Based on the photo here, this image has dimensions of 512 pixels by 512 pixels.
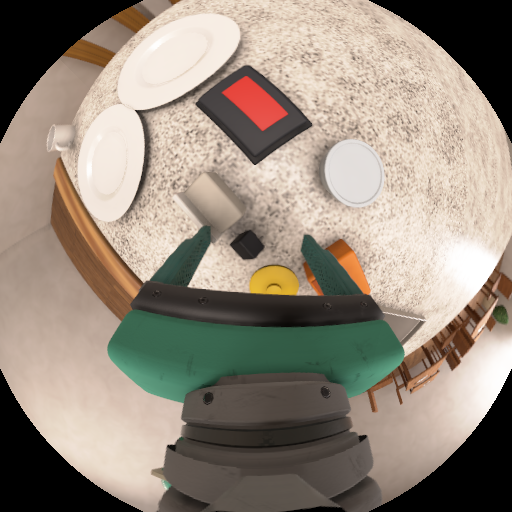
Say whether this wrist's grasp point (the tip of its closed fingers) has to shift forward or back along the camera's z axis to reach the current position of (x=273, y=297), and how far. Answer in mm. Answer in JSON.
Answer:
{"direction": "back", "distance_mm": 129}

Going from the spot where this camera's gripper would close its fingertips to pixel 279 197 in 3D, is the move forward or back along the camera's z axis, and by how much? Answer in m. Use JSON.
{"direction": "forward", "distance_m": 0.035}

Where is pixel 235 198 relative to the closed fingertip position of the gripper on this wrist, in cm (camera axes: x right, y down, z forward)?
(-3.0, -6.0, 2.2)

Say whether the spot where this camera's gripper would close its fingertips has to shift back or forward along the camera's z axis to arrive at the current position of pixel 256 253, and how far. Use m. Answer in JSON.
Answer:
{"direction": "forward", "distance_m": 0.034}

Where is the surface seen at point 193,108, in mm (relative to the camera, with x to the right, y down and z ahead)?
(-99, -234, 182)

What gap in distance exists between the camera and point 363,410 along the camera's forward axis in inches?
97.75

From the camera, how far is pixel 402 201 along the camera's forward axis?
0.21m

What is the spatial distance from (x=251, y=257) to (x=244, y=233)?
3.6cm

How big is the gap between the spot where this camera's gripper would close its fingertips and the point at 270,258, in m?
0.09

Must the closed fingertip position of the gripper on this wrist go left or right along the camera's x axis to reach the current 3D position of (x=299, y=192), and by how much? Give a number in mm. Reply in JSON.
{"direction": "right", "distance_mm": 64}

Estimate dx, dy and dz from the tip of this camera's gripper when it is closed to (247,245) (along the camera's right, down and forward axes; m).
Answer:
(-0.013, 0.007, 0.028)

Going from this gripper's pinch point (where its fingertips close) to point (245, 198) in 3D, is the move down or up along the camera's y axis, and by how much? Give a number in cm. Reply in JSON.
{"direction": "up", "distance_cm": 6.6}

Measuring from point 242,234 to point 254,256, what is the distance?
0.04m

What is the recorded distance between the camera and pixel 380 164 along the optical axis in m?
0.16

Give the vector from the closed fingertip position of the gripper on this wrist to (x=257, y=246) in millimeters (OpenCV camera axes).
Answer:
(1, 8, 36)

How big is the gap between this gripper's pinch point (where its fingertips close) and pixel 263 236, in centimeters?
6.5

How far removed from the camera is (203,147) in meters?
0.21

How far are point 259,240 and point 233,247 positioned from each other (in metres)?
0.04

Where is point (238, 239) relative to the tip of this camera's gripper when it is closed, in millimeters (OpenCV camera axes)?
(-26, -2, 30)

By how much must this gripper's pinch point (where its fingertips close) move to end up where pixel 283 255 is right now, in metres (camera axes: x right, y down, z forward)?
(0.046, 0.021, 0.078)
